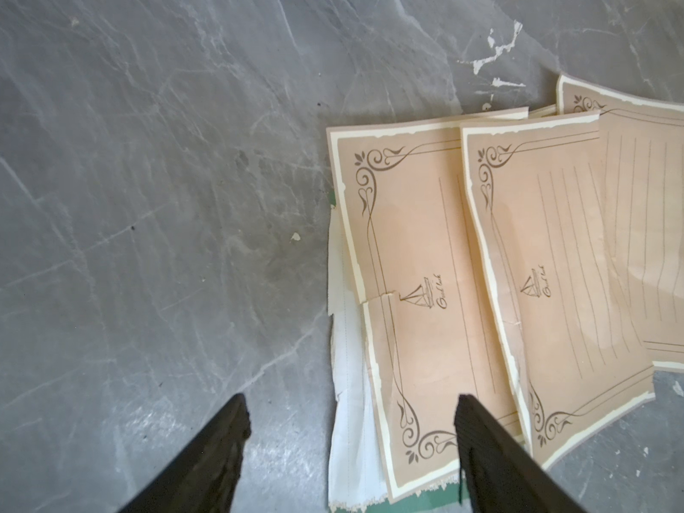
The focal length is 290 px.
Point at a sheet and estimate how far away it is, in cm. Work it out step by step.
Location: (578, 362)
Opposite edges: (524, 121), (592, 434)
Size in the image = √((592 − 524)² + (434 − 121)²) = 320 px
Actual size ≈ 18.3 cm
Distance = focal length × actual size / size in the image = 290 × 18.3 / 320 = 16.6 cm
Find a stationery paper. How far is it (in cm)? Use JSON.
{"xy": [433, 348], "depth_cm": 16.2}
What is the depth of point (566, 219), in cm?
18.5
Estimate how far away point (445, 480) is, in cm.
16.1
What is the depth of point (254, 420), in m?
0.145
